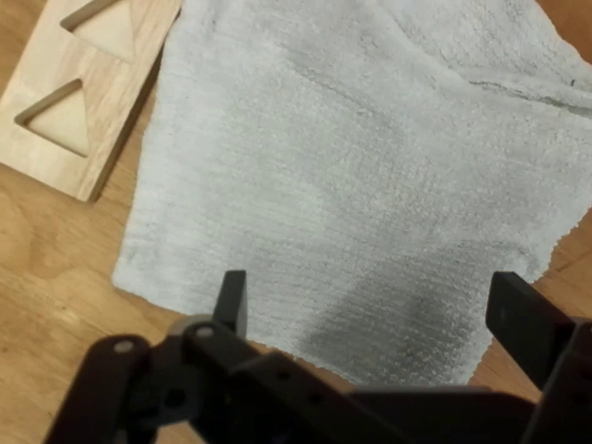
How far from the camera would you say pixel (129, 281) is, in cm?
22.3 centimetres
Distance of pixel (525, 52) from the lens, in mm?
243 millimetres
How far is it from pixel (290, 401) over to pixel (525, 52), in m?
0.236 metres
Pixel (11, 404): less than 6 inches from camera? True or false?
false
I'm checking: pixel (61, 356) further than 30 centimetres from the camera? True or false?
false
